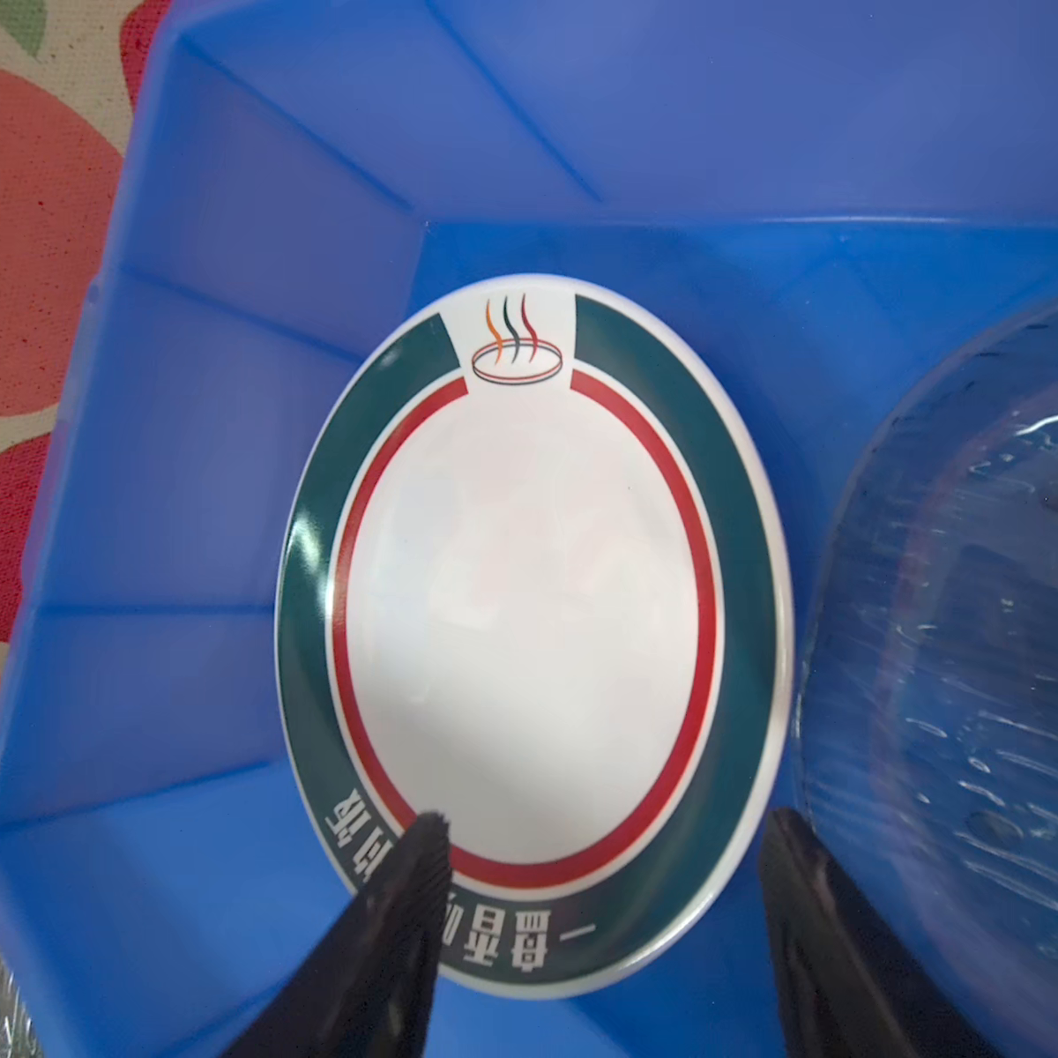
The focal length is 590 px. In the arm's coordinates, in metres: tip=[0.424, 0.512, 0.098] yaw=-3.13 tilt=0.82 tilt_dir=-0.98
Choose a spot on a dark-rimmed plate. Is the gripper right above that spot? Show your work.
Dark-rimmed plate: at (525, 631)
Where the gripper would land: (706, 778)
Error right in the image ≈ -0.060 m
Error up in the image ≈ 0.032 m
Image right, in the arm's axes = (cos(yaw), sin(yaw)) = (cos(-3.13), sin(-3.13)) = (-1.000, -0.012)
Image up, in the arm's axes = (-sin(yaw), cos(yaw)) = (0.012, -1.000)
Move = error right × image right + error up × image up = -0.060 × (-1.000, -0.012) + 0.032 × (0.012, -1.000) = (0.060, -0.031) m
Goal = tip + move = (0.424, 0.512) + (0.060, -0.031) = (0.484, 0.481) m
Distance to move = √(0.060² + (-0.031)²) = 0.068 m
Lined up (within 0.02 m)? 0.068 ≥ 0.02, so no
